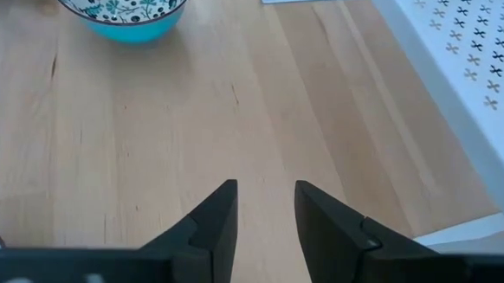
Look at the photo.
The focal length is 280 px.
1. Need the left-right offset of the bowl at (142, 26) wrt the fingertips.
93 mm to the left
2. What's the image-vertical offset of the bowl at (142, 26) from the gripper's line in the wrist camera?
73 mm up
